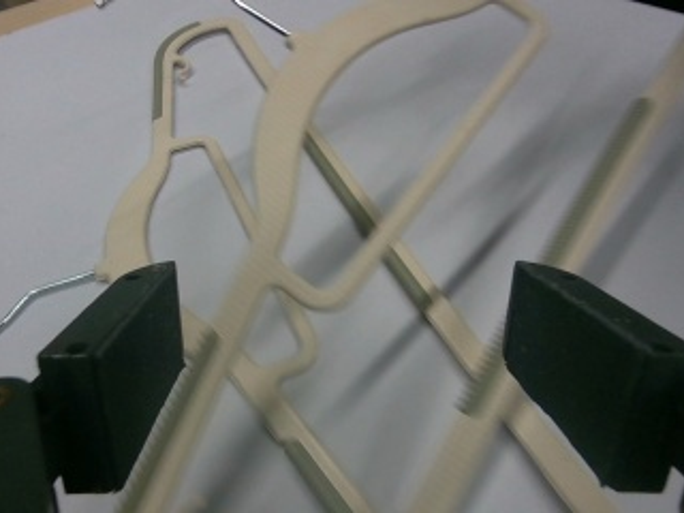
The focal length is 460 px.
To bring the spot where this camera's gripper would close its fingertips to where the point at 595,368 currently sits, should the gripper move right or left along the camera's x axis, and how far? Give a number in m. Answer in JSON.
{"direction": "right", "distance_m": 0.039}

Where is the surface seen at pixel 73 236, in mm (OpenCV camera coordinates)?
(-128, -10, 210)

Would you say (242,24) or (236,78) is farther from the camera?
(242,24)

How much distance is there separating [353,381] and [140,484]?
0.269 feet

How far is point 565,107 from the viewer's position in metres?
0.307

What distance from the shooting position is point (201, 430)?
0.161 m

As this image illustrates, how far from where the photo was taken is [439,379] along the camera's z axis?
0.182 metres

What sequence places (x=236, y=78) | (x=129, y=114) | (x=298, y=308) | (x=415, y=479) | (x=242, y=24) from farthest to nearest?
(x=242, y=24) → (x=236, y=78) → (x=129, y=114) → (x=298, y=308) → (x=415, y=479)

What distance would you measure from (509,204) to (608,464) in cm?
19.0

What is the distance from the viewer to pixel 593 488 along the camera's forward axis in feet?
0.529

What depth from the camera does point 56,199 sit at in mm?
225

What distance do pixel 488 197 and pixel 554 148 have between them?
0.213ft

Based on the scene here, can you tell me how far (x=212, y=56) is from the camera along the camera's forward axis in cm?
32.0

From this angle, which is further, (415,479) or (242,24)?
(242,24)

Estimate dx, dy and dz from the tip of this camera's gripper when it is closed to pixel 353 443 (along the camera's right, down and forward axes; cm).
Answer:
(0.2, 5.9, 5.0)

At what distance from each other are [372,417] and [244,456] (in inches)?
1.87

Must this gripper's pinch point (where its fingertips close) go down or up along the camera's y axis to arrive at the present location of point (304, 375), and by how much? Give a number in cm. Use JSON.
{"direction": "down", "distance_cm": 3.9}

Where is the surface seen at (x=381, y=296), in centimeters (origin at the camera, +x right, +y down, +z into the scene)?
(1.7, 1.7, 20.4)

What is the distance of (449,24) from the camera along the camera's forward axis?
14.59 inches

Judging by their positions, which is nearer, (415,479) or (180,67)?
(415,479)

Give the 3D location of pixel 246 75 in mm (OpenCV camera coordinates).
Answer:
(-64, -122, 308)

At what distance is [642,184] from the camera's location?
0.266 meters

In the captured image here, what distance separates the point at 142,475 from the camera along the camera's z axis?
0.487 ft

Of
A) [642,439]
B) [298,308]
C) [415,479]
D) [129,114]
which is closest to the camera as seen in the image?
[642,439]

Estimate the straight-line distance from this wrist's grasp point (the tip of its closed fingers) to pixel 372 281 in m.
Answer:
0.097

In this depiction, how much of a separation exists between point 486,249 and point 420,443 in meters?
0.101

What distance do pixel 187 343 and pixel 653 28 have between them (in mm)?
422
